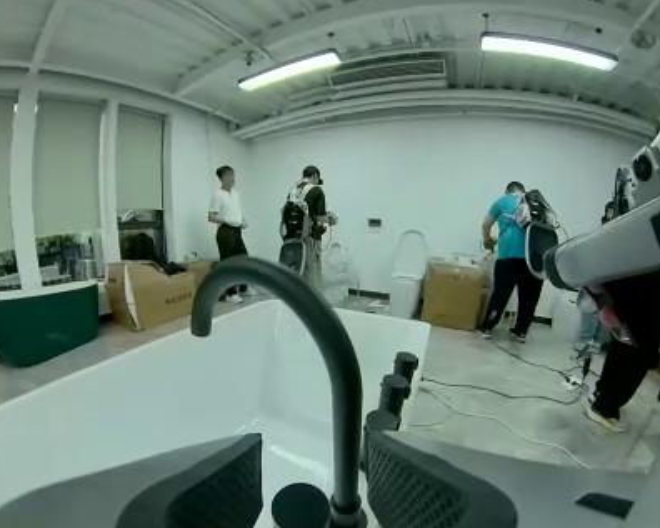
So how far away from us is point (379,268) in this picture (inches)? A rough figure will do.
Roughly 134 inches from the viewpoint.
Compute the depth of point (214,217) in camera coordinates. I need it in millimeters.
I'd estimate 2735 millimeters.
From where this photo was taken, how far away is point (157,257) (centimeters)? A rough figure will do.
Maybe 288 centimeters.
